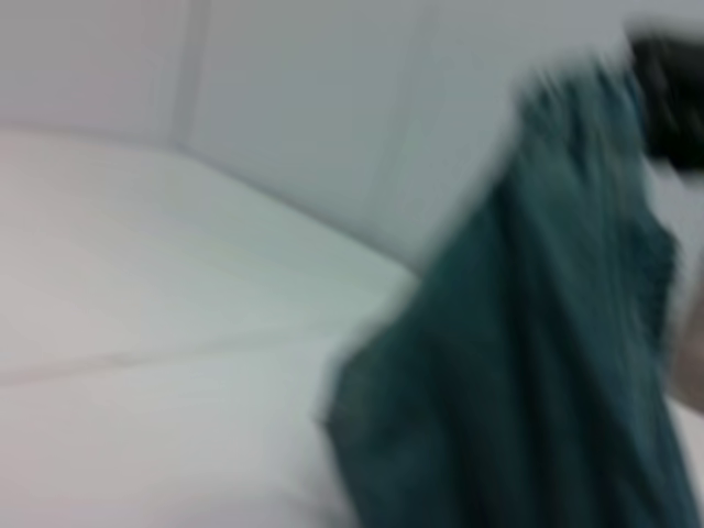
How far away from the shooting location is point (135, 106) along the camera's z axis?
3.585 ft

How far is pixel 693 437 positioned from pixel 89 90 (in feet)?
3.018

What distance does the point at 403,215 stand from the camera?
2.904ft

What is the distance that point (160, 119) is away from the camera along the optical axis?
1.132 meters

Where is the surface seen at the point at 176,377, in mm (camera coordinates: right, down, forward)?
(-103, 67, 412)

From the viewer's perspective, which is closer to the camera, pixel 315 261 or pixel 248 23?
pixel 315 261

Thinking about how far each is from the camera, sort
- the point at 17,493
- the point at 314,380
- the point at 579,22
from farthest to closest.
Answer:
the point at 579,22
the point at 314,380
the point at 17,493

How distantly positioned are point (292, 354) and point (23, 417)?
0.652ft

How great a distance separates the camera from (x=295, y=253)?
2.454 feet

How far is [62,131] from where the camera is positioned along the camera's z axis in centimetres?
101.8

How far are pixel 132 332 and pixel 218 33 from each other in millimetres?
742

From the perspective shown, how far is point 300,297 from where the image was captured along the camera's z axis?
0.615 m

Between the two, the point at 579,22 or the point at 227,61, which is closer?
the point at 579,22

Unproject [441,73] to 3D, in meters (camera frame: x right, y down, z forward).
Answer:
(0.121, -0.245, 0.843)

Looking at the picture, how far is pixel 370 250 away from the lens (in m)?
0.869

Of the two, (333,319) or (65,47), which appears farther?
(65,47)

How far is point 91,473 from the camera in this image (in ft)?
1.015

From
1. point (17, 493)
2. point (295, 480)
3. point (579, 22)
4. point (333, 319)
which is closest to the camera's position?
point (17, 493)

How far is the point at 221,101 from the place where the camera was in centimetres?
107.7

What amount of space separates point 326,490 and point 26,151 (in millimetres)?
673

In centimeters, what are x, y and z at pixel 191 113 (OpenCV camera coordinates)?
(-25.3, -25.7, 111.7)

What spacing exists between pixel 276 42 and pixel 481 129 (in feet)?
1.209

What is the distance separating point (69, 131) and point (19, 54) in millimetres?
132
